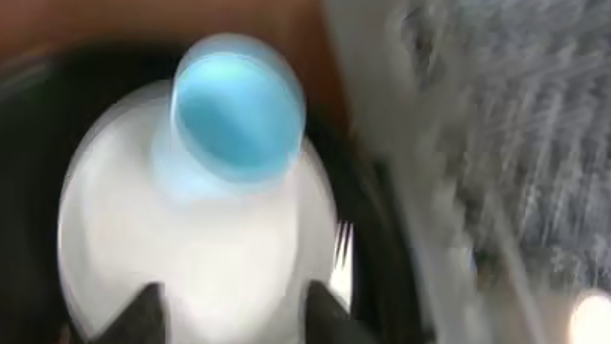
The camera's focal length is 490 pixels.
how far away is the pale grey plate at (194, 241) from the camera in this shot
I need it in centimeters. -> 32.1 centimeters.
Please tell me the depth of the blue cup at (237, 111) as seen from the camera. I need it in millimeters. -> 274 millimeters.
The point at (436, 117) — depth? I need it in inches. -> 14.3 inches.
